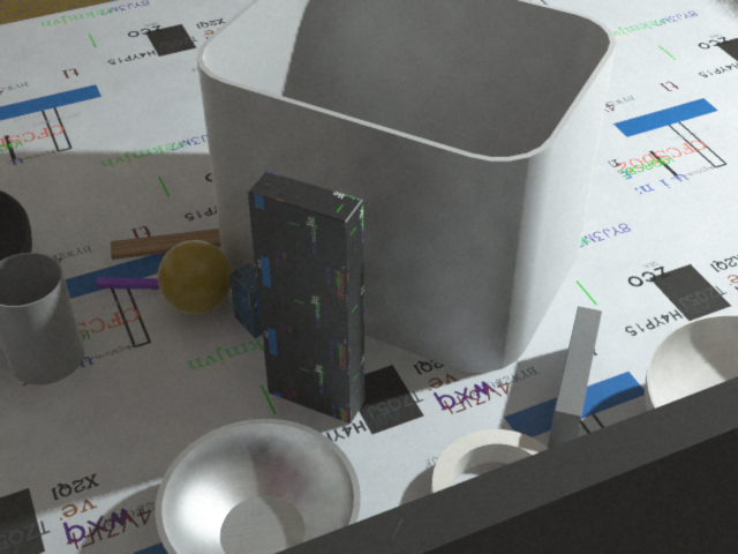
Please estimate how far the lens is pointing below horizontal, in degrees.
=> 44
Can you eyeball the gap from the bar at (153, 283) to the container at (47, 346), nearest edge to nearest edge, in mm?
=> 59
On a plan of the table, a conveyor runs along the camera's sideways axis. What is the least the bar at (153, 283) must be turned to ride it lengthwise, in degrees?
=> 2
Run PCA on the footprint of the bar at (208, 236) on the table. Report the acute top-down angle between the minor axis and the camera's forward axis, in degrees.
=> 10
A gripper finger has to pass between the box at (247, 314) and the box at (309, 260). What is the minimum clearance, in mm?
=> 47
